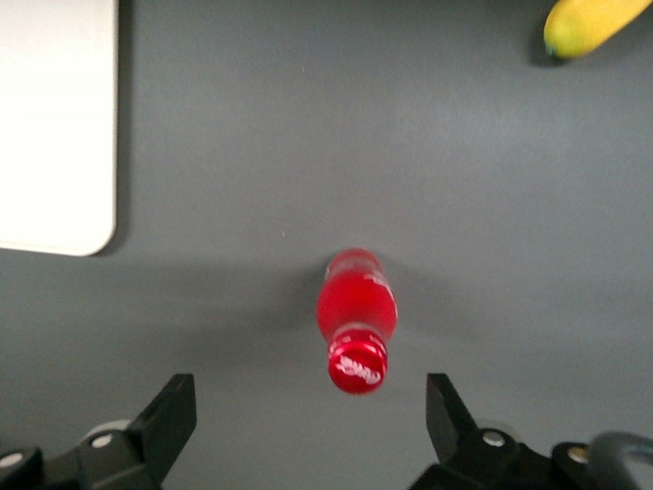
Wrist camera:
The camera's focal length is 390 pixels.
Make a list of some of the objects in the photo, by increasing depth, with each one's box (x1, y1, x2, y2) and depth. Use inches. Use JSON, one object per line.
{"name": "red bottle", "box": [316, 248, 398, 394], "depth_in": 8.5}
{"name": "yellow banana", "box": [544, 0, 653, 58], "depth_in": 11.4}
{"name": "white board", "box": [0, 0, 117, 255], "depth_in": 13.6}

